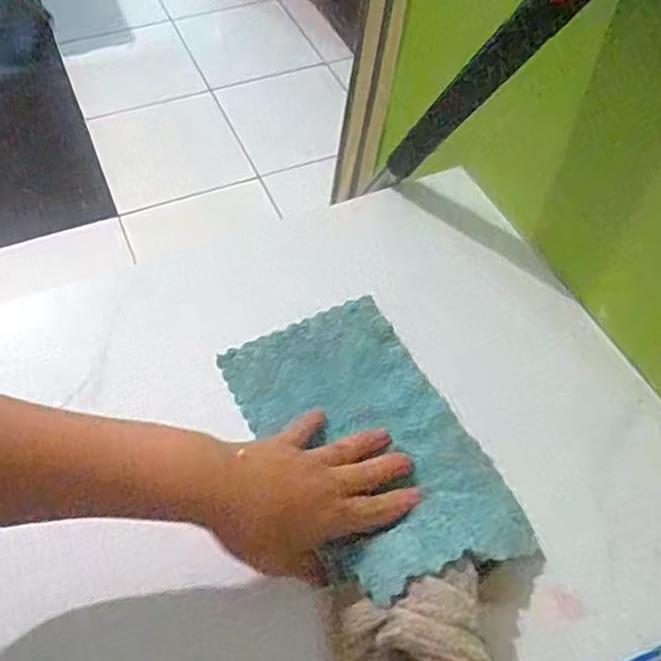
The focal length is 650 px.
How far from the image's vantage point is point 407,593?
42.1cm

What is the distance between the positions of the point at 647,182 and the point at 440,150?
0.553 ft

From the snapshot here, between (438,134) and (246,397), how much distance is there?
296mm

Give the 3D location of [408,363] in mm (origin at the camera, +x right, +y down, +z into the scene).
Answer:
(61, 25, 548)

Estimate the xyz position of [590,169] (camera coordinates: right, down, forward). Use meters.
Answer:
(0.208, -0.133, 0.549)

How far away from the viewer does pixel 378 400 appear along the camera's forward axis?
530mm

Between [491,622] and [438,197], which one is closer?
[491,622]

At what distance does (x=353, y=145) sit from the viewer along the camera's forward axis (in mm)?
905

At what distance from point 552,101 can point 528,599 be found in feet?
1.19

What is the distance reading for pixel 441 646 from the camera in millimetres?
409

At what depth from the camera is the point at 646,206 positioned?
544 millimetres

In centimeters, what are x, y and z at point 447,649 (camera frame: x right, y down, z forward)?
(6.3, 17.7, 40.9)

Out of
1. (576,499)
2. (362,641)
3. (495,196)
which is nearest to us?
(362,641)

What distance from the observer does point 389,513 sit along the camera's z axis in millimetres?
470

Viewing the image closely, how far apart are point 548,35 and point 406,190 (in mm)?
210

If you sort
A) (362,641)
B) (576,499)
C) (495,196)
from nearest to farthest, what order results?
(362,641), (576,499), (495,196)

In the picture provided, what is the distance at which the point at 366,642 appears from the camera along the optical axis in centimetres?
42.2

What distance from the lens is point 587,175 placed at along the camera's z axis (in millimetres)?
554

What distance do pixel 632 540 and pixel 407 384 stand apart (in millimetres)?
178

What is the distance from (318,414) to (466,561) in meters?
0.14

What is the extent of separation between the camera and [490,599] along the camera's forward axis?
0.47 metres

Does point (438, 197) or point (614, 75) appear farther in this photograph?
point (438, 197)
